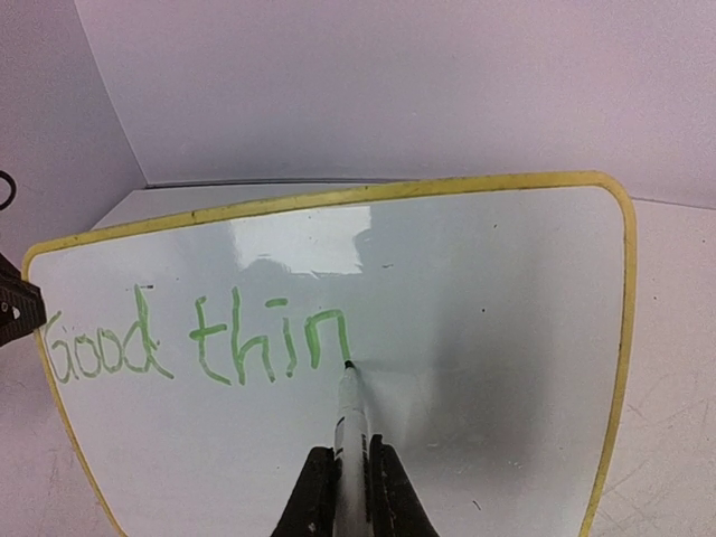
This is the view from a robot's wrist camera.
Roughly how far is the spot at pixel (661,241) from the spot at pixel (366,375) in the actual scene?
approx. 42.1 cm

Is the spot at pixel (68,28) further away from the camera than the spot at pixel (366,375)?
yes

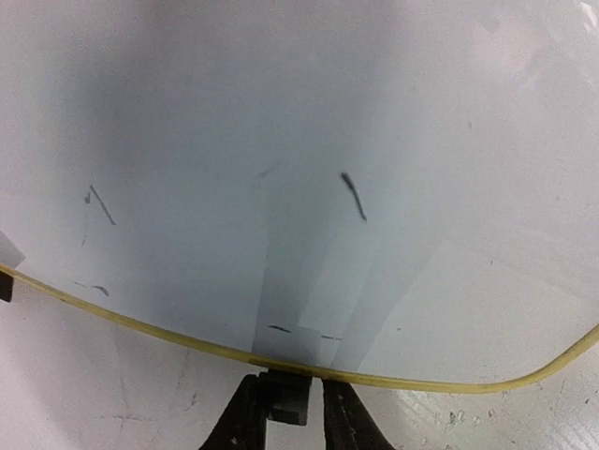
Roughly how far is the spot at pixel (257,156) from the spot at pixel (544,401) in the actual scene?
approx. 15.0 cm

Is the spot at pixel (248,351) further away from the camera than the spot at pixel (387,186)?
yes

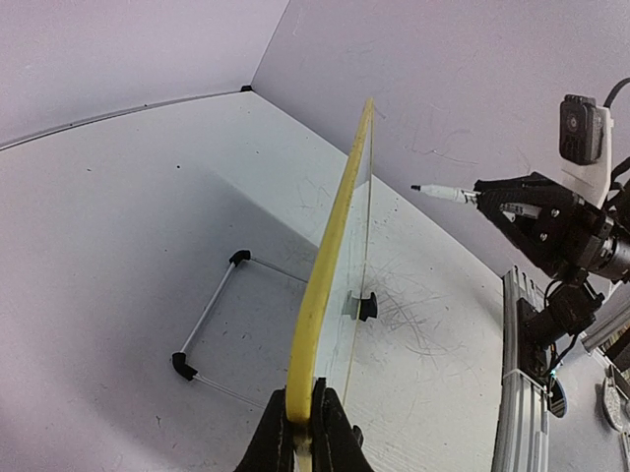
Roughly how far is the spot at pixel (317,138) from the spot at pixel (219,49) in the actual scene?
approx. 27.8 cm

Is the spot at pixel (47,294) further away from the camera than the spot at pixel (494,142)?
no

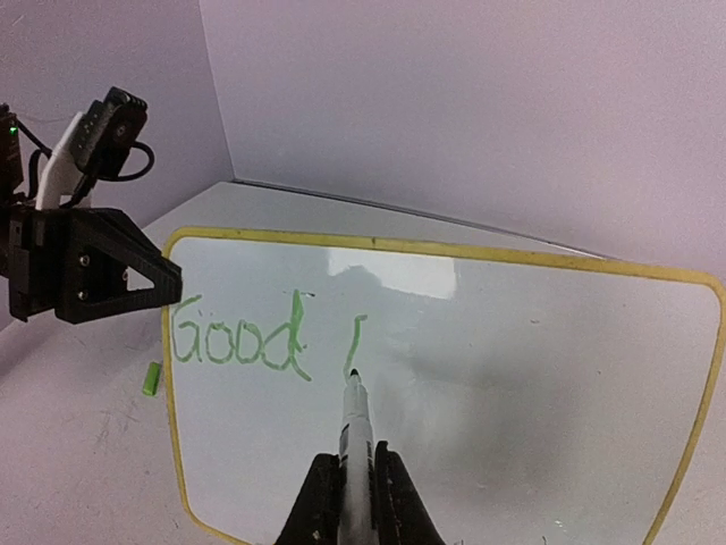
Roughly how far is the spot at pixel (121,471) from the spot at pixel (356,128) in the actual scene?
approx. 60.1 cm

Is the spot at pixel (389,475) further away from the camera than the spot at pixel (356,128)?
no

